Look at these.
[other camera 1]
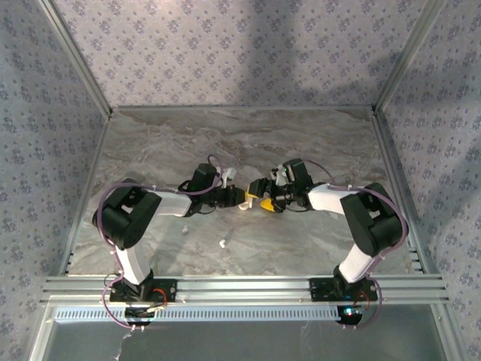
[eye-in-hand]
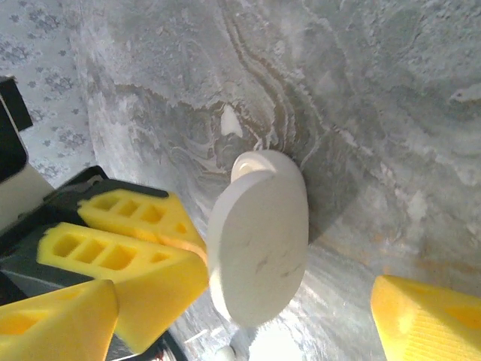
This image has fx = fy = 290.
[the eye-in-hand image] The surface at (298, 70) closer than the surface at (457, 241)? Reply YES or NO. NO.
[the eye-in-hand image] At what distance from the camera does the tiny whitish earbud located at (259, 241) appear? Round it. About 4 inches.
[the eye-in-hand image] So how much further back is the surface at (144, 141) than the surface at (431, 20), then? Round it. About 9 inches.
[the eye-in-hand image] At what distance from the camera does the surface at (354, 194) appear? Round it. About 4 inches.
